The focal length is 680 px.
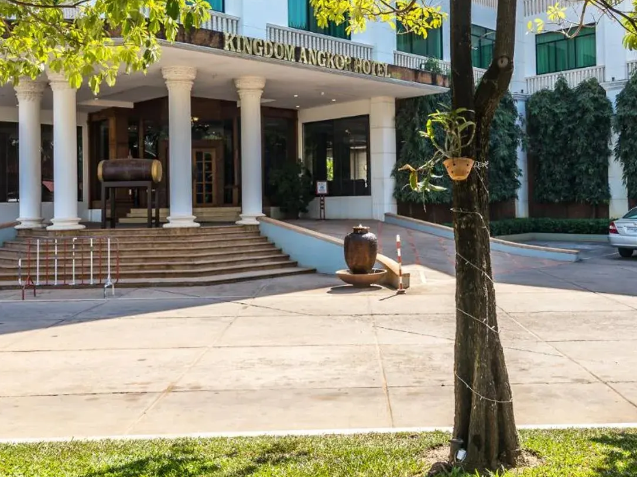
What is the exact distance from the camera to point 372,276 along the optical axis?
44.5 feet

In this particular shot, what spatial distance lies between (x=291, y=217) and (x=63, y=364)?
625 inches

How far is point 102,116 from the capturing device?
22531 mm

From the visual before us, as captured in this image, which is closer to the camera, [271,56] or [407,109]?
[271,56]

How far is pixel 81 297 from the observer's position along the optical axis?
12915 mm

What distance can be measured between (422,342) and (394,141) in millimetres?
14916

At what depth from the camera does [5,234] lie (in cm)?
1805

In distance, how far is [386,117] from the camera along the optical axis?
22338 mm

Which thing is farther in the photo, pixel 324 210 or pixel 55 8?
pixel 324 210

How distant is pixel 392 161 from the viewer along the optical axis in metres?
22.5

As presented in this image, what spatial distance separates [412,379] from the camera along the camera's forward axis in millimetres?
6792

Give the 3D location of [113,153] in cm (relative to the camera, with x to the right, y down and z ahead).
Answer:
(-662, -280, 2220)

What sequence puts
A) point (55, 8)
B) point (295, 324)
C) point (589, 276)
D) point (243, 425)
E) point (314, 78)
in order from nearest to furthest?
point (243, 425) → point (55, 8) → point (295, 324) → point (589, 276) → point (314, 78)

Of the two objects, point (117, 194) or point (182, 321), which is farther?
point (117, 194)

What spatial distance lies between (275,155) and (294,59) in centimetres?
845

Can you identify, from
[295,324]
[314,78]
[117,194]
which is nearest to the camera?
[295,324]

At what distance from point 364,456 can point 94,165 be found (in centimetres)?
2063

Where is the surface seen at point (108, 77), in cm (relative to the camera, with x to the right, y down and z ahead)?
(-255, -198, 828)

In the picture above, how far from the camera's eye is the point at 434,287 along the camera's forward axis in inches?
535

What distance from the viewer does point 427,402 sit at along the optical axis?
604 cm

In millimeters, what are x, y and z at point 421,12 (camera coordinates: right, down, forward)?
(994, -2188, 6340)

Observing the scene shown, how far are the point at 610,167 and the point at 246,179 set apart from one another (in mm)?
14659

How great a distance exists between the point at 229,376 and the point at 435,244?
12881 millimetres
